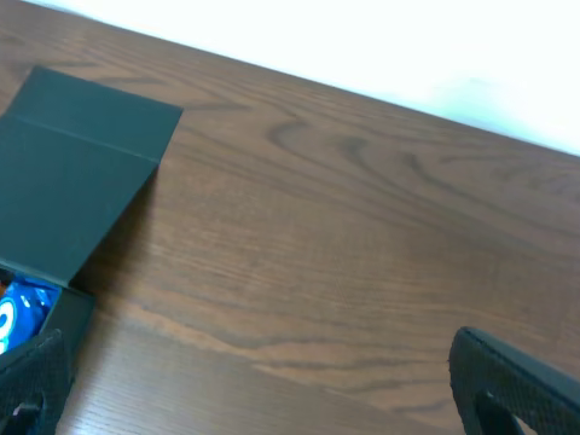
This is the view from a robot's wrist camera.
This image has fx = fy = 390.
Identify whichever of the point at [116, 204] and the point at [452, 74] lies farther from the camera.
the point at [452, 74]

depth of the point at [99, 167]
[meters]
0.415 m

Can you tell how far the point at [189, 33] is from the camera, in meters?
0.497 m

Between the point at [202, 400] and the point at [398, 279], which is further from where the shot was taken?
the point at [398, 279]

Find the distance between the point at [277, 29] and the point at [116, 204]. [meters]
0.280 m

